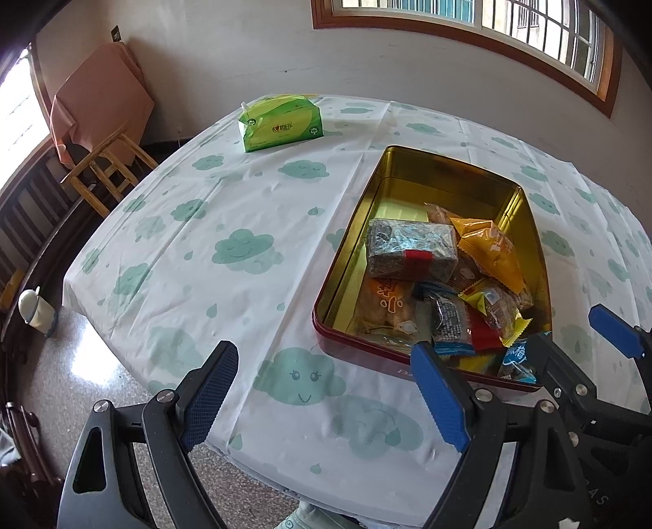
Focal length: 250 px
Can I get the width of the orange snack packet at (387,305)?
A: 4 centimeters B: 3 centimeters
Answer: A
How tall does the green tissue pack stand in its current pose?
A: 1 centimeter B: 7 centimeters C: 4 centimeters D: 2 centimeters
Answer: B
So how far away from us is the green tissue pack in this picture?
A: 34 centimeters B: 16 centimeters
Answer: A
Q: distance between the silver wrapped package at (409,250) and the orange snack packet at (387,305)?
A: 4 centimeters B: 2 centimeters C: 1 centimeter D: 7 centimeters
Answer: A
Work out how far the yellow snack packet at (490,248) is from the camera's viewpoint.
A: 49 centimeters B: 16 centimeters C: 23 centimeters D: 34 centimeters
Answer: B
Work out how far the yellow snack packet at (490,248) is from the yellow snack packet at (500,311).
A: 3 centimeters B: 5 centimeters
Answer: B
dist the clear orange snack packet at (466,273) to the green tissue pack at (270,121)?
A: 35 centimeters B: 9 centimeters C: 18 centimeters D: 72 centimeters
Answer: A
